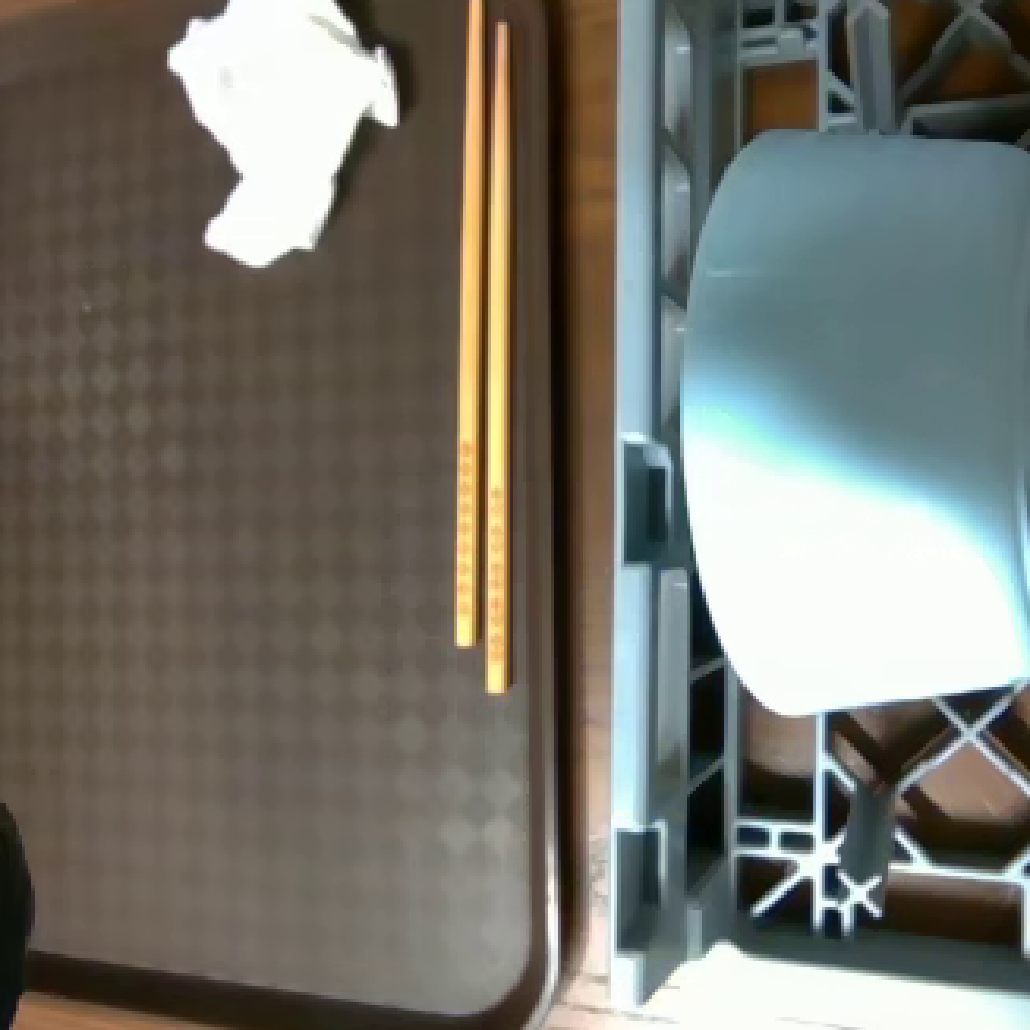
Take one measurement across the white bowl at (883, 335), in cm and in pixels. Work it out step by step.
Physical size ≈ 9.8 cm
Edge pixels: (885, 137), (885, 700)
Size in the image = 700 - 137 = 563 px
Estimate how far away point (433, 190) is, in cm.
37.7
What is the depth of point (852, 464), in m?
0.157
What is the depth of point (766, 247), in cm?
16.6
